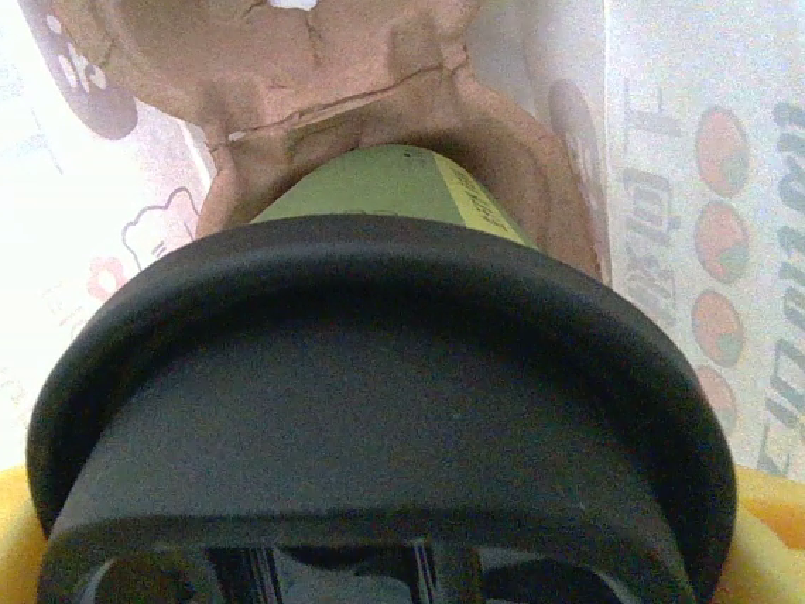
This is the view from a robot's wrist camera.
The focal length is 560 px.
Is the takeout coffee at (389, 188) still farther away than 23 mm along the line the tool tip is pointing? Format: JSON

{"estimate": true}

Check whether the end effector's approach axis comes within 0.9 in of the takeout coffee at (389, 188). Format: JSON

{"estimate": false}

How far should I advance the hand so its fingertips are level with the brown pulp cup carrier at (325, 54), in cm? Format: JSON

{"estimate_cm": 11.0}

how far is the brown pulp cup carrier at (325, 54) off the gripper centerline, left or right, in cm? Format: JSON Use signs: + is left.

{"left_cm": 1.1}

